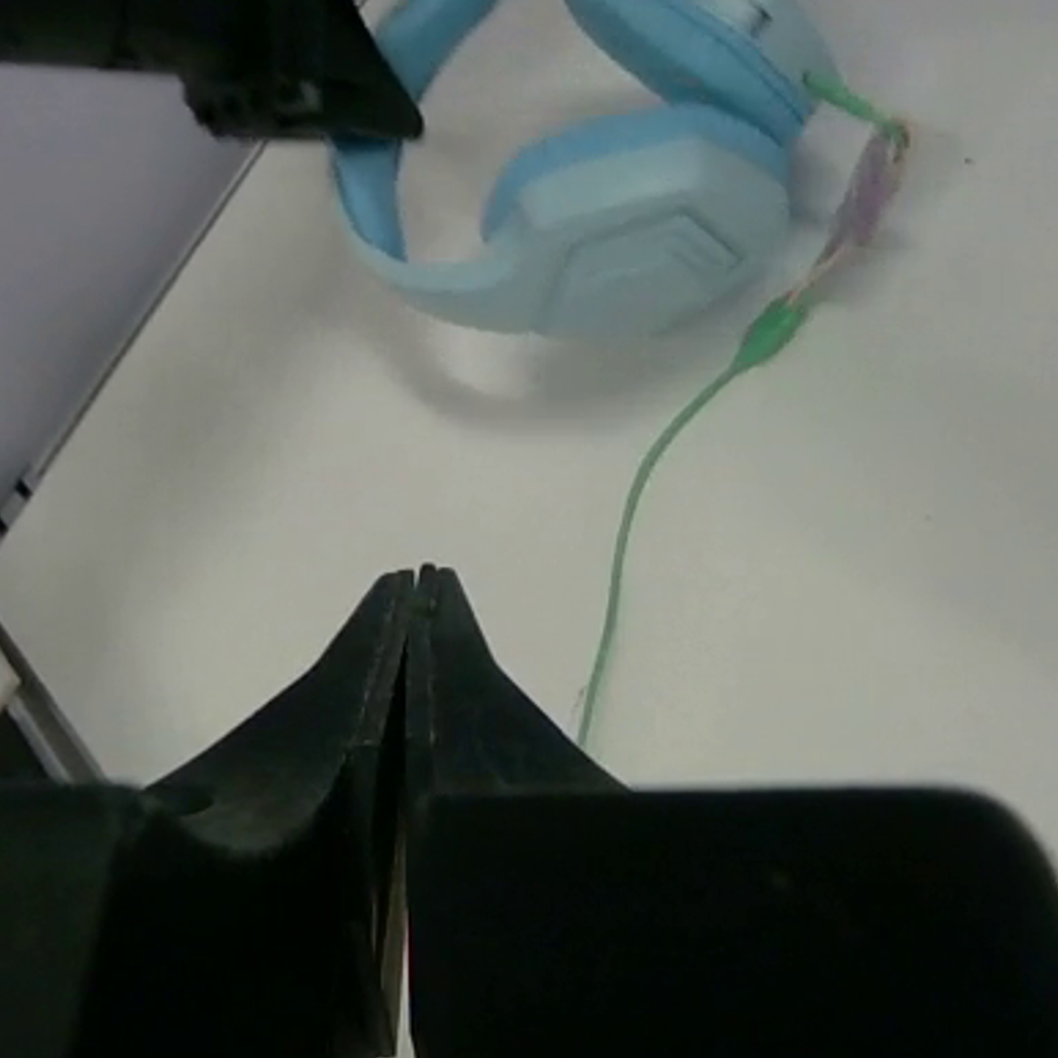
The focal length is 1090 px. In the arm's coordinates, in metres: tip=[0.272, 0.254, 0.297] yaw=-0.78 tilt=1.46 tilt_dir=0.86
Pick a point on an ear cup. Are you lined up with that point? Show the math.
Ear cup: at (637, 12)
Where the gripper would land if lowered straight down: (911, 897)
Offset right in the image ≈ -0.005 m
Offset up in the image ≈ 0.312 m
Image right, in the arm's axes = (cos(yaw), sin(yaw)) = (cos(-0.78), sin(-0.78)) = (0.711, -0.703)
Image up, in the arm's axes = (-sin(yaw), cos(yaw)) = (0.703, 0.711)
Move = offset right × image right + offset up × image up = -0.005 × (0.711, -0.703) + 0.312 × (0.703, 0.711) = (0.216, 0.225) m
Target = tip + move = (0.272, 0.254) + (0.216, 0.225) = (0.488, 0.479) m
Distance to move = √(0.216² + 0.225²) = 0.312 m
Lined up (within 0.02 m)? 0.312 ≥ 0.02, so no
